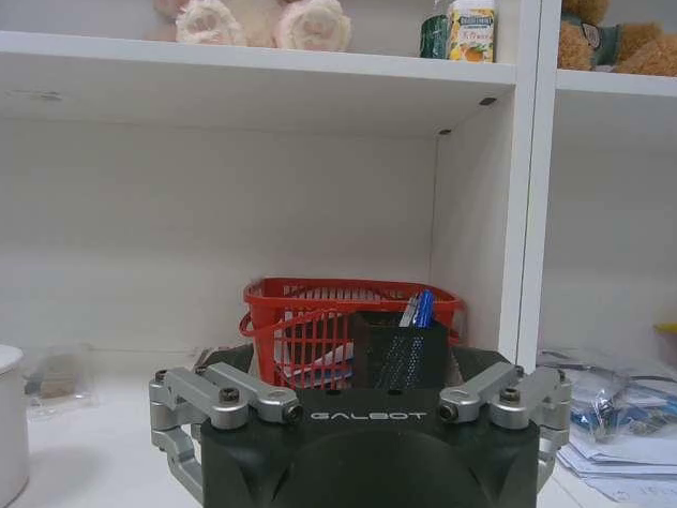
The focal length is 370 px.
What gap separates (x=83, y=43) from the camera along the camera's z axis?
32.5 centimetres

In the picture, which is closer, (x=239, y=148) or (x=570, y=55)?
(x=570, y=55)

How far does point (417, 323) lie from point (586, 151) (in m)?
0.45

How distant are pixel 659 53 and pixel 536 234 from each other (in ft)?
0.84

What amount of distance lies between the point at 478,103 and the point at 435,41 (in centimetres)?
9.6

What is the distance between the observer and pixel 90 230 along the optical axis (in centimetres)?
55.2

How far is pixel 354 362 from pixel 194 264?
1.037ft

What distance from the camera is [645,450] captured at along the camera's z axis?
1.000ft

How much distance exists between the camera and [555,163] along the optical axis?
1.936ft

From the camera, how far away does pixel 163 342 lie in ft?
1.90

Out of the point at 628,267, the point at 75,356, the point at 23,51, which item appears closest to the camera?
the point at 23,51

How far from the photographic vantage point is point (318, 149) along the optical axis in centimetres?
56.3

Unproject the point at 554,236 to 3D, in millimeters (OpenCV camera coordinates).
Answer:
(354, -29, 605)

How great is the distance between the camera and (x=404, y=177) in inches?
22.66

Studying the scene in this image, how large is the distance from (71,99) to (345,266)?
0.42 m

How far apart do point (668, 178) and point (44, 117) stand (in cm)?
97.2

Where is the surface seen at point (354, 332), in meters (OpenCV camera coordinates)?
(0.016, 0.083, 0.394)

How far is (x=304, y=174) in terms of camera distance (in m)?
0.57

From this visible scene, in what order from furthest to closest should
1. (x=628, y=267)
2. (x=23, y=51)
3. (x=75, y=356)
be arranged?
(x=628, y=267) > (x=75, y=356) > (x=23, y=51)

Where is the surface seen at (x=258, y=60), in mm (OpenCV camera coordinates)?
(-75, -181, 337)

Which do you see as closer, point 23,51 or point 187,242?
point 23,51

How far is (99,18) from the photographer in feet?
1.68
